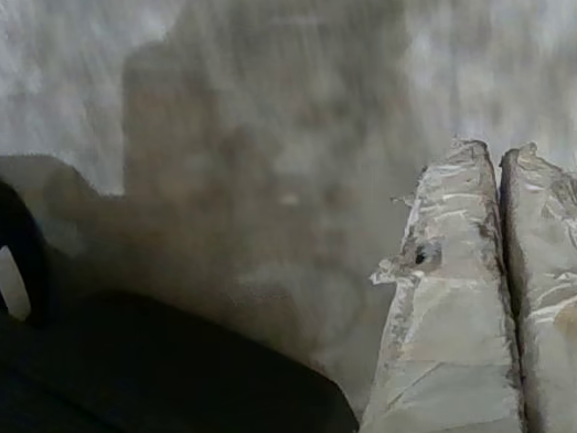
- I want to know how far pixel (119, 185) is from the camera. Give it in inches.
- around 19.3 inches
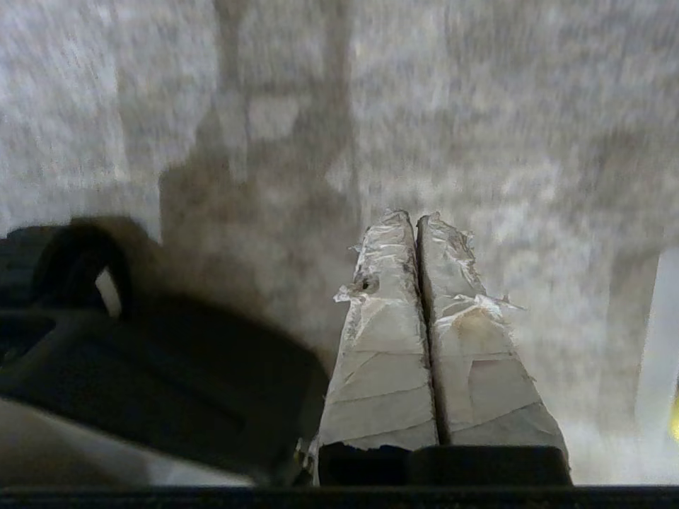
- I want to know how far pixel (636, 51) is from the camera. Give it in inches.
- around 13.7 inches
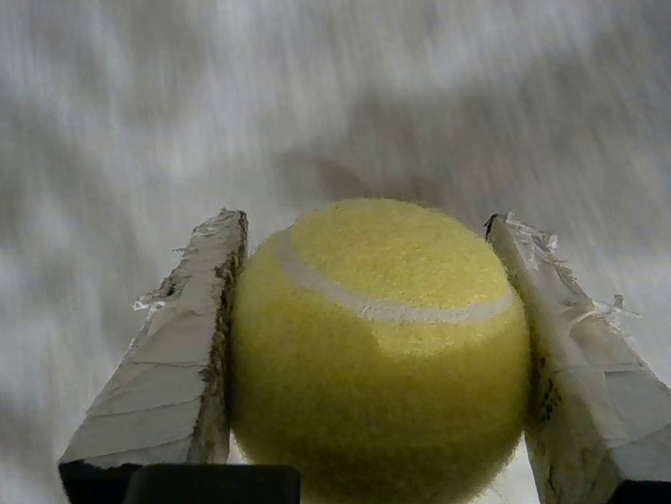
- I want to know how far pixel (123, 257) is from the camera. Give it in inches.
- around 6.3 inches
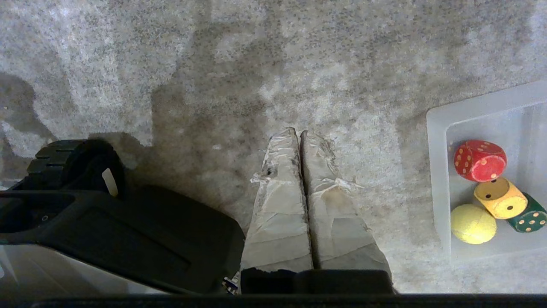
- I want to know how far pixel (51, 37) is from the camera. Give it in inches.
- around 15.3 inches
